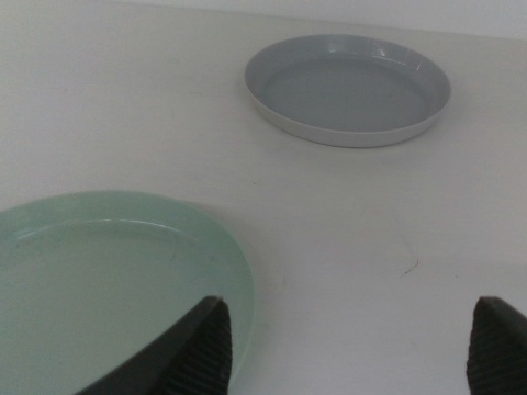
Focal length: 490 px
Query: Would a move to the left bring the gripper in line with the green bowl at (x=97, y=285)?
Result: Yes.
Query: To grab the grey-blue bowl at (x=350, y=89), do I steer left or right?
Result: Right.
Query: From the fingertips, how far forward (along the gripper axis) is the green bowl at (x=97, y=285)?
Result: 14.1 cm.
